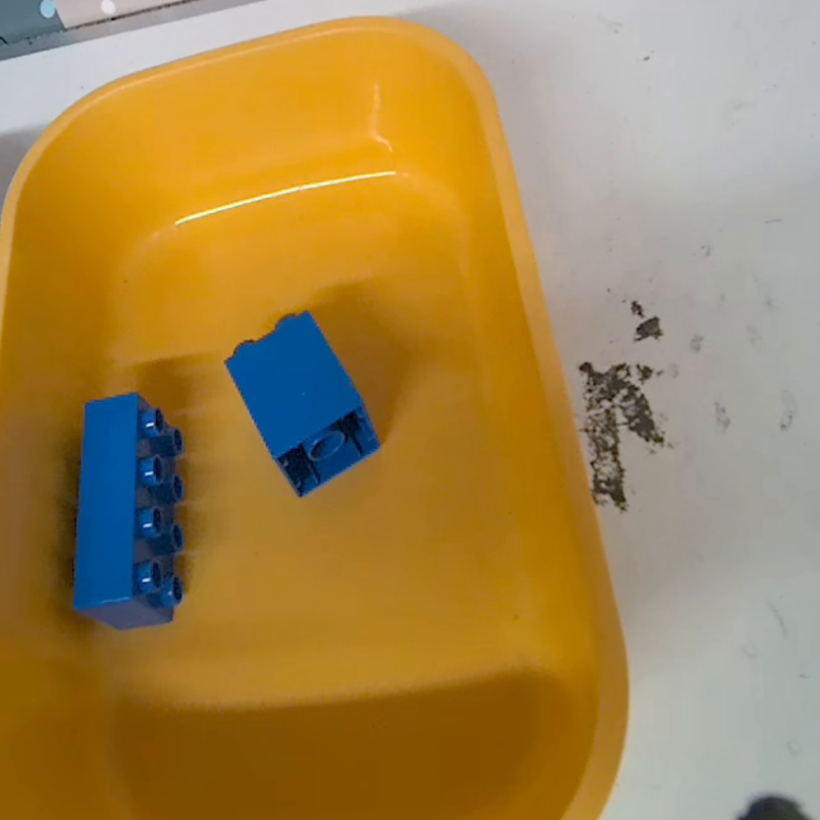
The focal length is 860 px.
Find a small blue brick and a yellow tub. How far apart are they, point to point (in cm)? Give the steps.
Small blue brick: pixel (312, 420), depth ≈ 25.5 cm
Yellow tub: pixel (330, 763), depth ≈ 24.4 cm
Gap across the image ≈ 9.1 cm
Depth gap = 25.5 − 24.4 = 1.1 cm
Straight-line distance = √(gap across the image² + depth gap²) = √(9.1² + 1.1²) = 9.2 cm
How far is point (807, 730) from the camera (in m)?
0.224
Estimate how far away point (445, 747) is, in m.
0.239
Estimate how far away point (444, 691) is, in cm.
24.6
